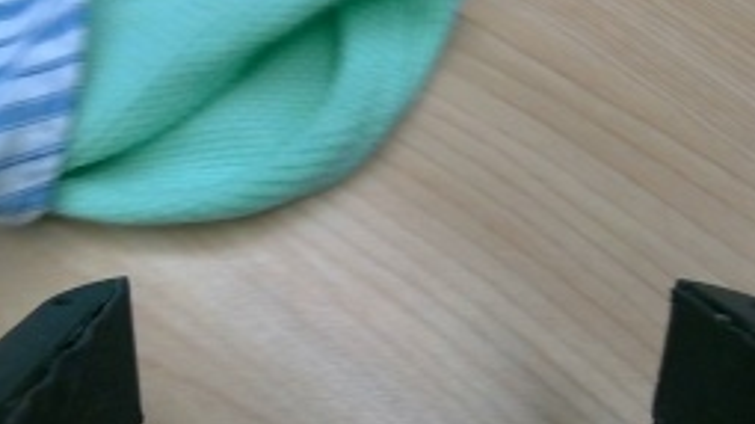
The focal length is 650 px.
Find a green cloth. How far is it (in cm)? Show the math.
Location: (273, 19)
Endpoints: (87, 68), (430, 68)
Size in pixels = 430 − 87 = 343 px
True size ≈ 7.5 cm
Distance = focal length × true size / size in pixels = 650 × 7.5 / 343 = 14.2 cm
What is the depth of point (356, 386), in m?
0.120
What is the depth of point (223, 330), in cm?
12.4
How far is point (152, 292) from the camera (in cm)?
12.7
